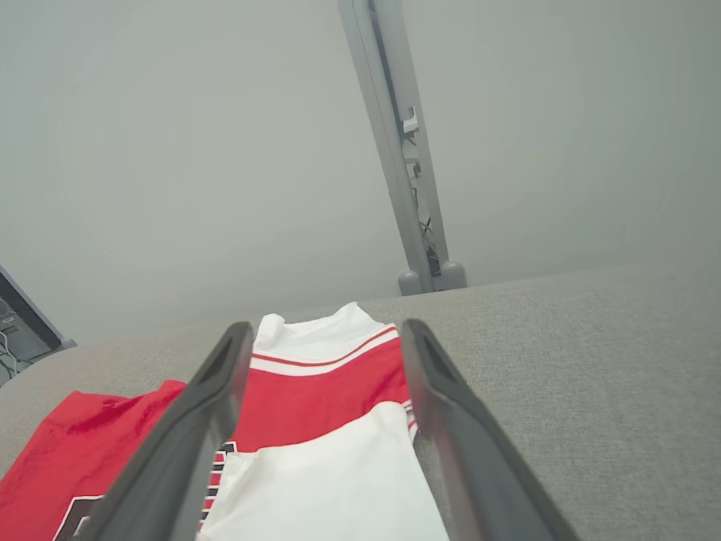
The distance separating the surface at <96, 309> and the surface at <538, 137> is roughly 38.6 inches.
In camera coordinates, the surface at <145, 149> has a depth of 23.4 inches.
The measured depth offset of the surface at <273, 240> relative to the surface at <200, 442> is 23.5 inches.
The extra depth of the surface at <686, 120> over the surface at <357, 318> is 4.1 inches.
